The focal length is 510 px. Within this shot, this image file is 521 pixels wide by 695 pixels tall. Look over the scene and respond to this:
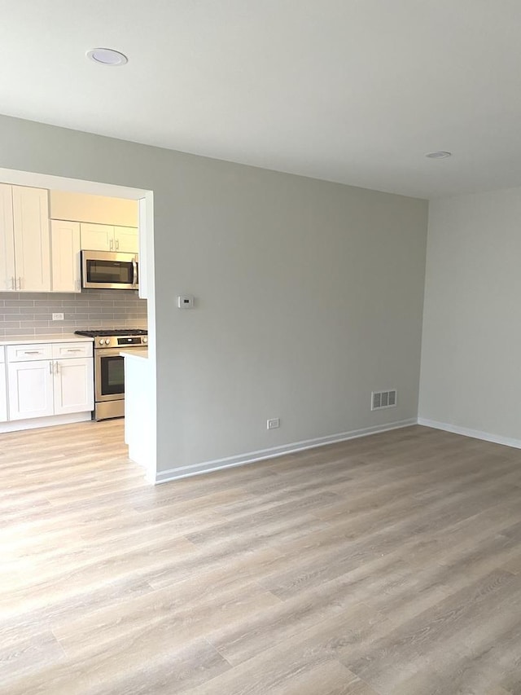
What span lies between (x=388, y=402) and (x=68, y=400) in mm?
3533

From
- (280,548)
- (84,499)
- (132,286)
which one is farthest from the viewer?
(132,286)

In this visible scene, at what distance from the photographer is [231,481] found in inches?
159

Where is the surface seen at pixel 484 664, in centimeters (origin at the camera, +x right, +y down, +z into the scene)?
(91, 128, 206)

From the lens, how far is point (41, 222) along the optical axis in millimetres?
5469

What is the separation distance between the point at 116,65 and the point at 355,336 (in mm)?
3444

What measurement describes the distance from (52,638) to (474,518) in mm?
2630

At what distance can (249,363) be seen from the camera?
439 cm

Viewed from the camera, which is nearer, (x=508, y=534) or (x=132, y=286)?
(x=508, y=534)

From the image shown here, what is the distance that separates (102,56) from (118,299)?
435 centimetres

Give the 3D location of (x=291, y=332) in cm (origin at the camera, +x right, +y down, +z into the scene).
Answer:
(29, -13, 466)

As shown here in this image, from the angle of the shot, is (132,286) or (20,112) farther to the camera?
(132,286)

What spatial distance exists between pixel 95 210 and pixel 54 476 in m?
3.19

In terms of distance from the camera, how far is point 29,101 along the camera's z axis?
289 cm

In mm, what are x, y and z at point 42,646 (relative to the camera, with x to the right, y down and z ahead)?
(-915, 1255, 2137)

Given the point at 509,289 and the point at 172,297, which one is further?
the point at 509,289

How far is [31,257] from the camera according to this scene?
5449mm

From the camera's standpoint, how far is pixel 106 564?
2.79m

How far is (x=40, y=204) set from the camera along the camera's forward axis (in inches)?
214

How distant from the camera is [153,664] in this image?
6.67 ft

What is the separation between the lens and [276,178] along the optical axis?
14.5ft

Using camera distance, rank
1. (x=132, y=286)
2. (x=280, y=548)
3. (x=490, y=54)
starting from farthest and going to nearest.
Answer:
(x=132, y=286) → (x=280, y=548) → (x=490, y=54)

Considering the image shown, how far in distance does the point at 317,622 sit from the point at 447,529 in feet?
4.36
